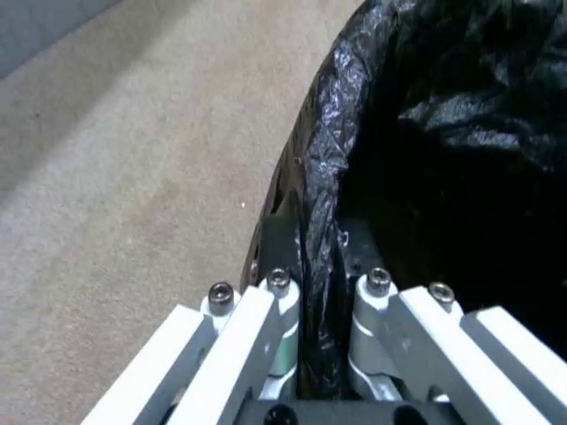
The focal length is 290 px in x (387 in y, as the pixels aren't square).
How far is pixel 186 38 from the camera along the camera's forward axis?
0.495m

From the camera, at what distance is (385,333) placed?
8.7cm

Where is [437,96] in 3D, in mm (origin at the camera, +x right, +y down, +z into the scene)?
(96, -53, 177)

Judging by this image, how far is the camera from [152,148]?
1.337 ft

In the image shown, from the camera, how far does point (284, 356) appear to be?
9.3 cm

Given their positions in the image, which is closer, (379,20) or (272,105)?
(379,20)

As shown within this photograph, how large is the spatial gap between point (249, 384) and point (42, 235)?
0.382 m

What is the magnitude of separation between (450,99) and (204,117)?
35.3cm

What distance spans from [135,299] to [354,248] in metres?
0.308

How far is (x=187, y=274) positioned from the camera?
35.5 centimetres

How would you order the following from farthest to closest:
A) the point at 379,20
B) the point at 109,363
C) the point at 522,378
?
the point at 109,363 → the point at 379,20 → the point at 522,378

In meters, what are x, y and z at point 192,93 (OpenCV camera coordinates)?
(-0.141, -0.140, 0.456)

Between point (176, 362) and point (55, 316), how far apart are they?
330 mm

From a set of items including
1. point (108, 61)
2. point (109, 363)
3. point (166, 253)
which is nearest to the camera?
point (109, 363)

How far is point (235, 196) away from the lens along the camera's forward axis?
16.03 inches

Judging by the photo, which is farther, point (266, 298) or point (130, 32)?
point (130, 32)

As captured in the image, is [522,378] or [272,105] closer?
[522,378]

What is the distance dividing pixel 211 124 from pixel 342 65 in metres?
0.345

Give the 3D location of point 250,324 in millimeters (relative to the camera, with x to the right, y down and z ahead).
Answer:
(-8, 22, 75)

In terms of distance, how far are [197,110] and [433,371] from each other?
0.438m

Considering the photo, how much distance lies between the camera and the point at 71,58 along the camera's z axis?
1.399 feet

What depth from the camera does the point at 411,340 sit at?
76mm

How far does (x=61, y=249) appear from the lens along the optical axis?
0.335m
